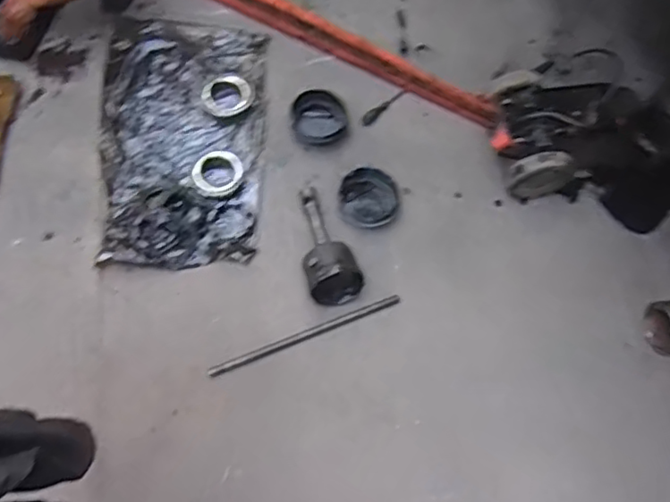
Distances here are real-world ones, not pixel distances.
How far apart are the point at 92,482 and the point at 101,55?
1.174 meters

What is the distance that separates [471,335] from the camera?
154.6 centimetres

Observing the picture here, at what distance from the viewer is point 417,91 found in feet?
4.343

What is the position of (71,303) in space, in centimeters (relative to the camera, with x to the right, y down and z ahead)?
(-64.1, 12.7, 146.7)

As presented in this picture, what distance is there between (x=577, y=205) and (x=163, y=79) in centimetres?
121.9

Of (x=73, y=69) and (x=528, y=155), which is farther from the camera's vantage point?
(x=73, y=69)

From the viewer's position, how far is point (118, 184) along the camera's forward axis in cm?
159.8

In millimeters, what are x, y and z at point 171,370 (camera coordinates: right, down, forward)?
(-383, 279, 1416)

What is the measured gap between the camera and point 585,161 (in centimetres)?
170.3

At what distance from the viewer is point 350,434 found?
1.396 meters

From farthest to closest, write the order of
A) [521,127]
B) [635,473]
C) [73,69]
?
1. [73,69]
2. [521,127]
3. [635,473]

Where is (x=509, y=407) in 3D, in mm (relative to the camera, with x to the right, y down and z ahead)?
(424, 382, 1486)

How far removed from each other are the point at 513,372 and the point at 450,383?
0.164 m

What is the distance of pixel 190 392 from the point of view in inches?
55.14

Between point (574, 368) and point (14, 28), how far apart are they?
173.4 cm

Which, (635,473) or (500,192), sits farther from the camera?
(500,192)

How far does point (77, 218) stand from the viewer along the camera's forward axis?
154.5cm

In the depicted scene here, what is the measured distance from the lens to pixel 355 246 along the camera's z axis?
155.0 cm

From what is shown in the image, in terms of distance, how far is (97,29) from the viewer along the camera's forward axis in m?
1.867

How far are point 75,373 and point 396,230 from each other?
0.856m

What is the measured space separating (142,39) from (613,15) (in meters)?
1.445

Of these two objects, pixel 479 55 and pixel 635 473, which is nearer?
pixel 635 473

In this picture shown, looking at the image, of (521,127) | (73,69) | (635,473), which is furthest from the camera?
(73,69)
